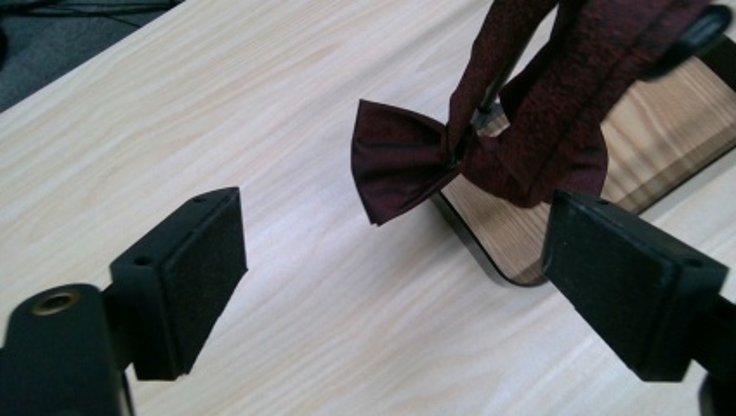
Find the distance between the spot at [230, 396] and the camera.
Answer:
0.228 m
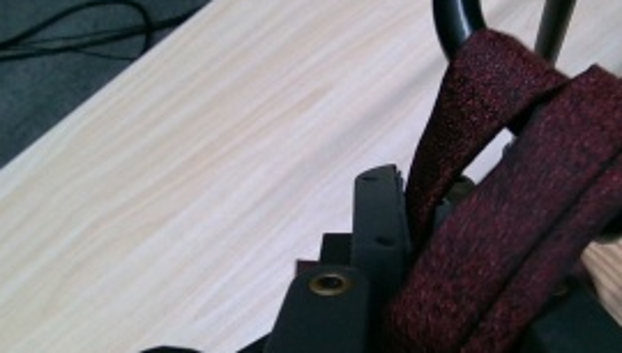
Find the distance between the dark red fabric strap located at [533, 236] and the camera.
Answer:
0.066 m
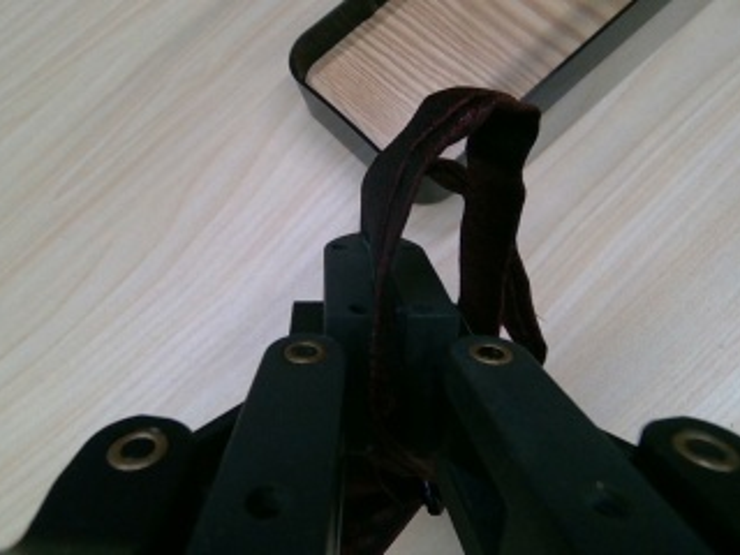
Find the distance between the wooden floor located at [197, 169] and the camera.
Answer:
0.253 m
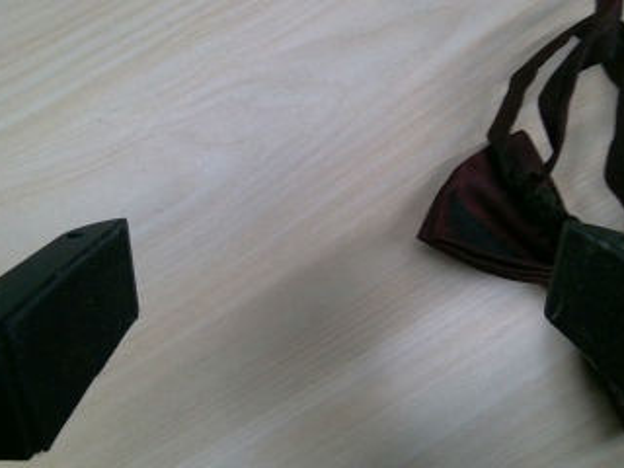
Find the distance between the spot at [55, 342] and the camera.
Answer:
0.067 m
